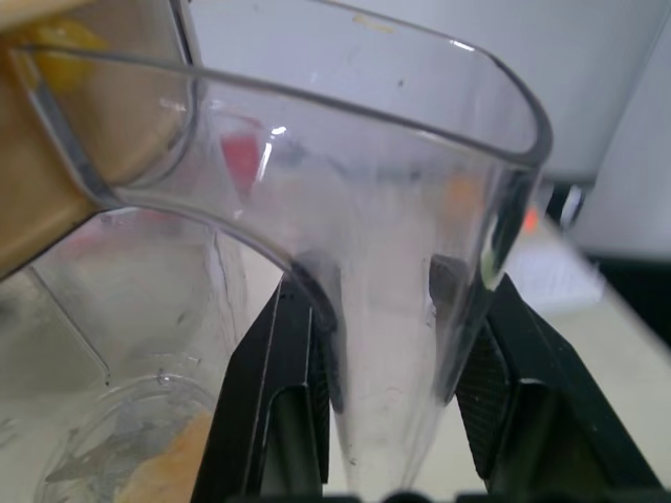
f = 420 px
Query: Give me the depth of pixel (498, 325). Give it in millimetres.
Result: ~66 millimeters.
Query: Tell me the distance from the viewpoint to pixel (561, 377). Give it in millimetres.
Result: ~59 millimeters.
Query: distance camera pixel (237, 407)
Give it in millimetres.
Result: ~58 millimeters.
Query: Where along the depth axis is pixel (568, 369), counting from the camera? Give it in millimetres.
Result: ~61 millimeters.
